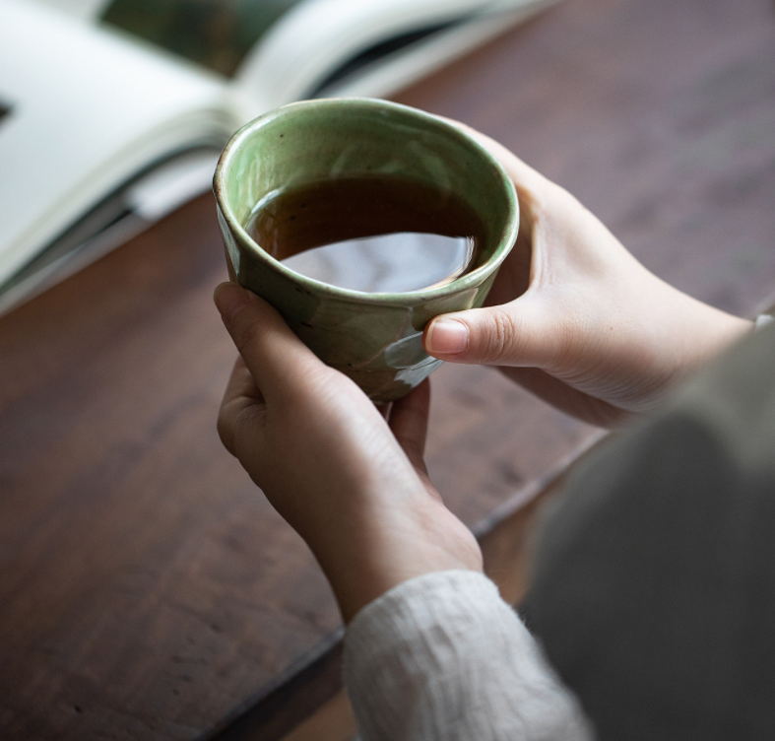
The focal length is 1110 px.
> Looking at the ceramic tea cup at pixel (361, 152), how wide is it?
approx. 9.0 centimeters
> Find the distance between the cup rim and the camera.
approx. 29.8 centimeters
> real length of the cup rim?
approx. 8.6 centimeters
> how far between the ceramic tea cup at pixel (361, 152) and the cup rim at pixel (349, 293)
approx. 8.2 centimeters
